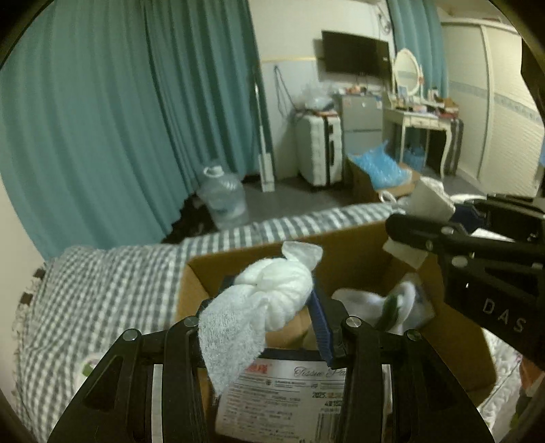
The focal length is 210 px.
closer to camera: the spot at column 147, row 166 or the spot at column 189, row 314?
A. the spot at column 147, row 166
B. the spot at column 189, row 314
B
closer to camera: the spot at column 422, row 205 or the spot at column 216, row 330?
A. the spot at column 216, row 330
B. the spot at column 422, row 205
A
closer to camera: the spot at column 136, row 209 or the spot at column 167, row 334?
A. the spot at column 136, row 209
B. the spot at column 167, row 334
B
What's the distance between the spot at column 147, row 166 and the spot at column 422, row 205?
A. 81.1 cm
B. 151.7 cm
B
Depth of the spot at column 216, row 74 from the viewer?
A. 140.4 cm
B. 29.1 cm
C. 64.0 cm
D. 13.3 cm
A
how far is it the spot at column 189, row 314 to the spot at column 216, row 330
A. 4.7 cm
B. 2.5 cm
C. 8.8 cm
C
